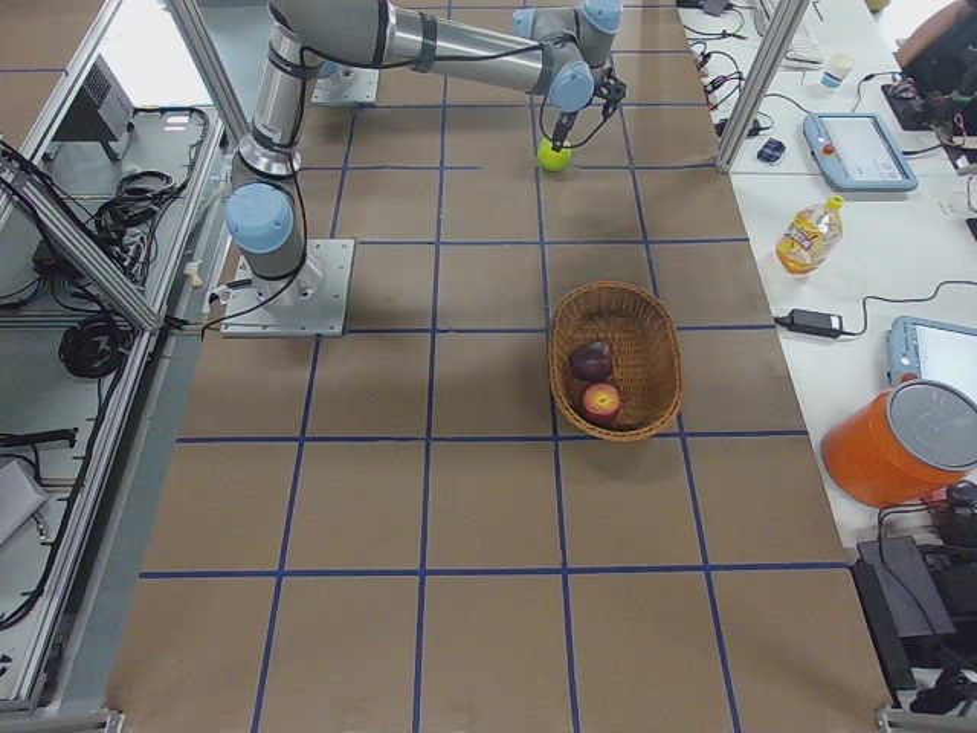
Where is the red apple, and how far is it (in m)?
(602, 402), 1.009 m
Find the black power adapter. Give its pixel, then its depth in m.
(819, 324), 1.256 m
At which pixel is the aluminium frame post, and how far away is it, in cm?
(770, 67), 117.4 cm
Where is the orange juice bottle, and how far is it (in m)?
(814, 231), 1.259 m
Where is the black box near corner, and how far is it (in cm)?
(918, 603), 90.2 cm
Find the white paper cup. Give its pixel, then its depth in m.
(840, 66), 1.638 m
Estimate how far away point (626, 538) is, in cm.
97.0
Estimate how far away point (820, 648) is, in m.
0.884
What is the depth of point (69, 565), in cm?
158.3
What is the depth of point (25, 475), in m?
1.631
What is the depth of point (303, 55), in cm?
91.8
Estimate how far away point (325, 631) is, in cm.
90.3
